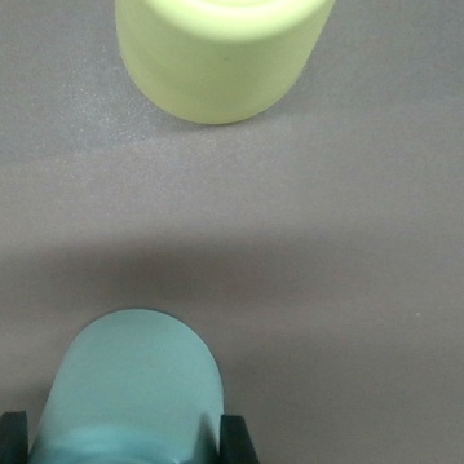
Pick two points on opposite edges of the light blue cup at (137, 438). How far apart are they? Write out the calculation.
True size ≈ 5.0 cm
Endpoints: (37, 435), (217, 441)
Size in the image = √((217 − 37)² + (441 − 435)²) = 180 px
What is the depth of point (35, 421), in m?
0.215
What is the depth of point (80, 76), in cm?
19.5
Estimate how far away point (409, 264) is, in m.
0.200
